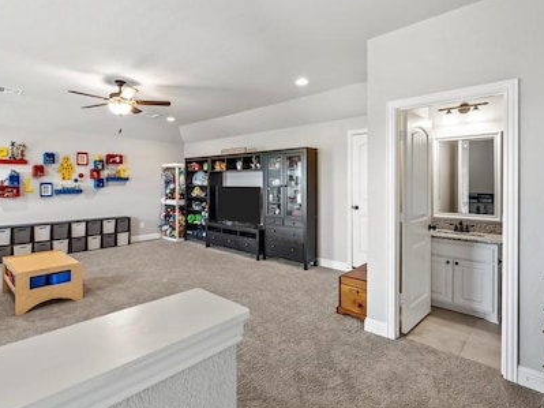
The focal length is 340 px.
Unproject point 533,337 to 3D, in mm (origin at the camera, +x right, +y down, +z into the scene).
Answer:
(1615, 823, 2419)

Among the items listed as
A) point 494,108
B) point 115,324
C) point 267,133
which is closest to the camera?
point 115,324

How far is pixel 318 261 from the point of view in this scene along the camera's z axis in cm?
547

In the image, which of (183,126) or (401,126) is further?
(183,126)

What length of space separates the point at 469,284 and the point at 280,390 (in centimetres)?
226

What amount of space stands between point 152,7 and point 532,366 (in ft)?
11.3

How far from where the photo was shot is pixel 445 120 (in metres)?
3.94

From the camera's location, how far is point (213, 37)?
2.78m

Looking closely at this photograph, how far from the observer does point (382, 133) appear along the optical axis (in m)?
2.89

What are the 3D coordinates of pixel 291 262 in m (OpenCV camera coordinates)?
(0.25, 0.90, 5.49)

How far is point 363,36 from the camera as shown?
9.40 ft

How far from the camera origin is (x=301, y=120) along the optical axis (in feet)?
17.8

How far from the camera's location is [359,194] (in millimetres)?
5077

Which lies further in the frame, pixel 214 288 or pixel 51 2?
pixel 214 288

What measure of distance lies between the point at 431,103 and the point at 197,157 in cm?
509

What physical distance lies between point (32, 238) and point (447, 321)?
5858 millimetres

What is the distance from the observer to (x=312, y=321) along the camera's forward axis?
130 inches

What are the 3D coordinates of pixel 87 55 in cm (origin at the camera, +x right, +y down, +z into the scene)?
(-178, -143, 298)

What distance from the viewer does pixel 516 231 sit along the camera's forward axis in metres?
2.40

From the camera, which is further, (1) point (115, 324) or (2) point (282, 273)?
(2) point (282, 273)

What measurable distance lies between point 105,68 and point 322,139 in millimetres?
3262

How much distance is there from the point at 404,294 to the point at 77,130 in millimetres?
5840

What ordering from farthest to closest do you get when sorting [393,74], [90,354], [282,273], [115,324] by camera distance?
1. [282,273]
2. [393,74]
3. [115,324]
4. [90,354]
